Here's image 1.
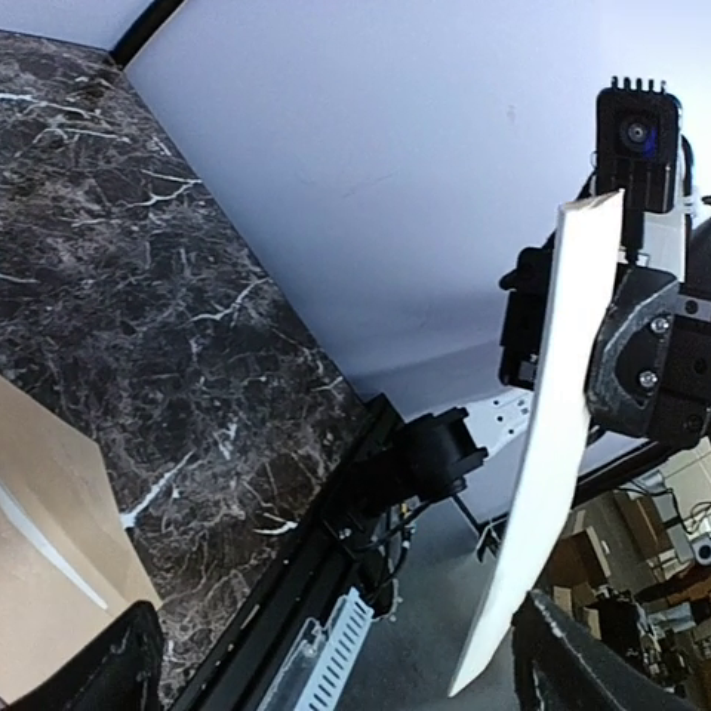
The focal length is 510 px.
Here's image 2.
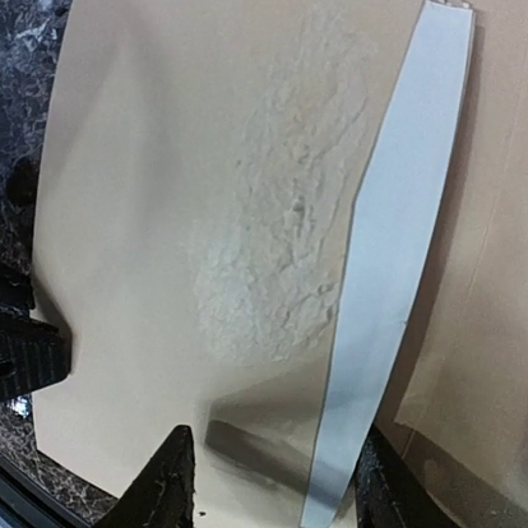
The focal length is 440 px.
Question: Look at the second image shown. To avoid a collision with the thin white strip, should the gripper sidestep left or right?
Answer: left

